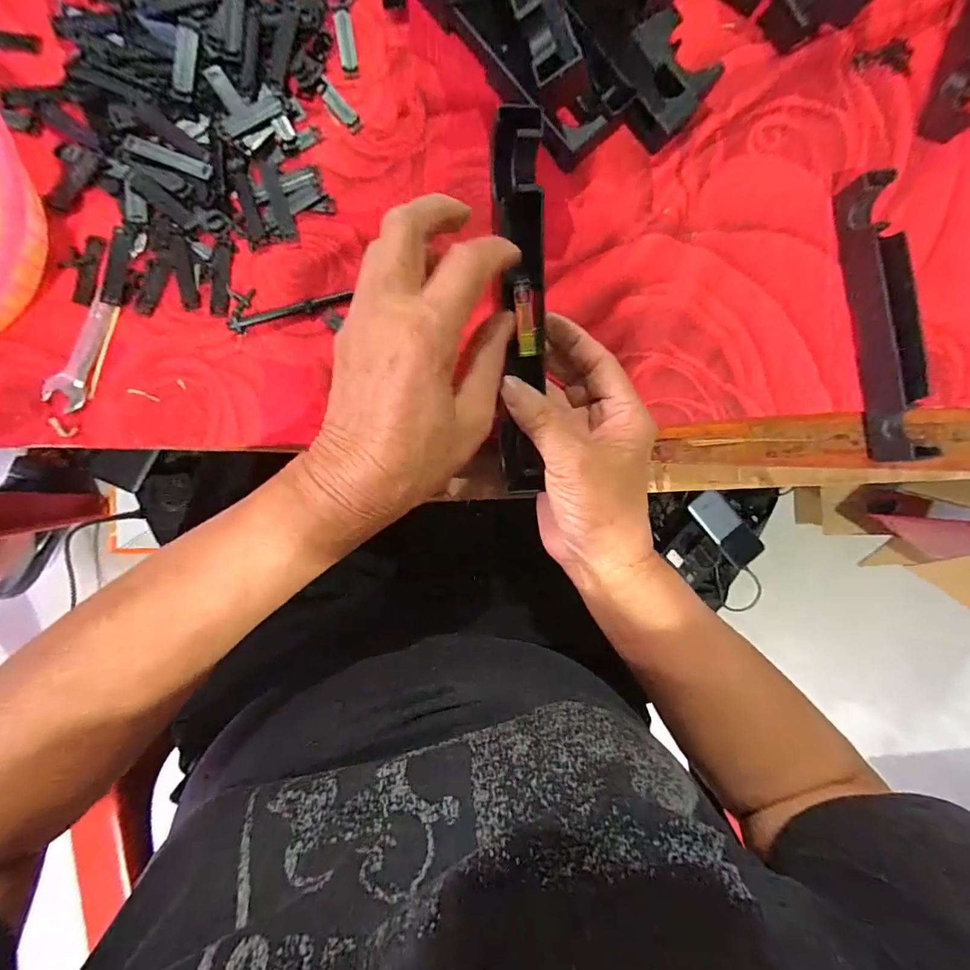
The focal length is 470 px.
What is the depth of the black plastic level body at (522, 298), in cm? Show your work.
Endpoints: (519, 104), (517, 493)
Real size ≈ 22.5 cm
Size in the image = √((519 − 517)² + (493 − 104)²) = 389 px
Depth = focal length × real size / size in the image = 470 × 22.5 / 389 = 27.2 cm
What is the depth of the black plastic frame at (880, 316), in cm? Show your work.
Endpoints: (862, 173), (905, 462)
Real size ≈ 20.6 cm
Size in the image = √((905 − 862)² + (462 − 173)²) = 292 px
Depth = focal length × real size / size in the image = 470 × 20.6 / 292 = 33.2 cm
